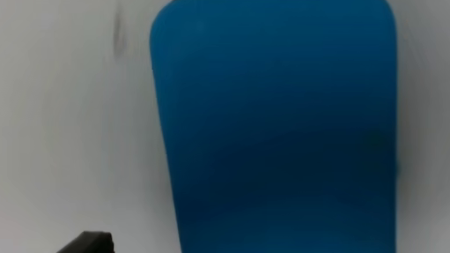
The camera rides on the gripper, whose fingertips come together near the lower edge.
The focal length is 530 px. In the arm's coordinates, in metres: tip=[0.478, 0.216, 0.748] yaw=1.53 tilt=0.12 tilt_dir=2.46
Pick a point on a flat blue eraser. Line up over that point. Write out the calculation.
Flat blue eraser: pixel (276, 137)
Going straight down, the gripper lands at: (282, 228)
Offset right in the picture ≈ -0.002 m
Offset up in the picture ≈ 0.024 m
Picture right, in the arm's axes = (cos(yaw), sin(yaw)) = (cos(1.53), sin(1.53)) = (0.041, 0.999)
Picture up, in the arm's axes = (-sin(yaw), cos(yaw)) = (-0.999, 0.041)
Move = offset right × picture right + offset up × picture up = -0.002 × (0.041, 0.999) + 0.024 × (-0.999, 0.041) = (-0.024, -0.001) m
Goal = tip + move = (0.478, 0.216) + (-0.024, -0.001) = (0.454, 0.215) m
Length of the move = √((-0.024)² + (-0.001)²) = 0.024 m
Lined up before moving (within 0.02 m)? 0.024 ≥ 0.02, so no
